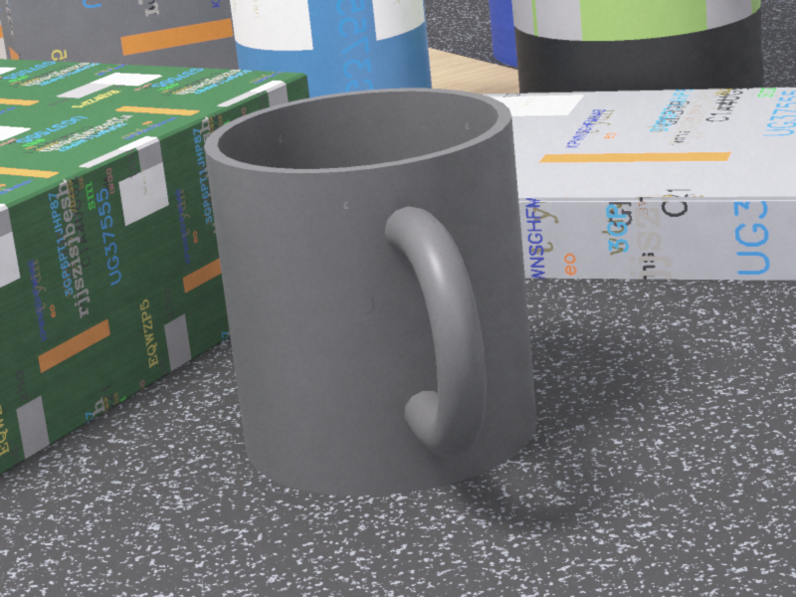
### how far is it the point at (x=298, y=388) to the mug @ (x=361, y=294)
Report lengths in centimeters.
2.9

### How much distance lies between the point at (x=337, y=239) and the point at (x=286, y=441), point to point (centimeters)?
5.3

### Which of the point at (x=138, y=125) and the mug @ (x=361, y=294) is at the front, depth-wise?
mug @ (x=361, y=294)

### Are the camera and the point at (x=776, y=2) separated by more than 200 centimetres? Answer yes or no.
no

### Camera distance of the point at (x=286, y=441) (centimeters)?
44.1

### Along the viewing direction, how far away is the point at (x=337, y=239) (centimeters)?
41.7

